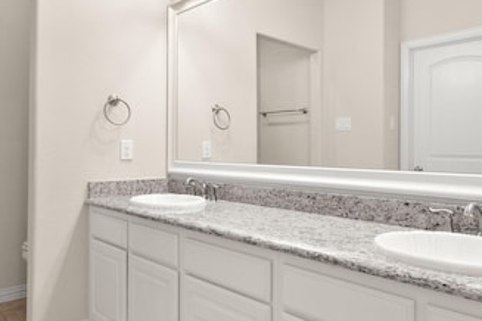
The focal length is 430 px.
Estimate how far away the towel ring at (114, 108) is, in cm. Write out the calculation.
Edges: (117, 95), (117, 126)
Physical size: about 18.1 cm
Size in the image = 126 - 95 = 31 px
Depth = focal length * physical size / size in the image = 430 * 18.1 / 31 = 251.1 cm
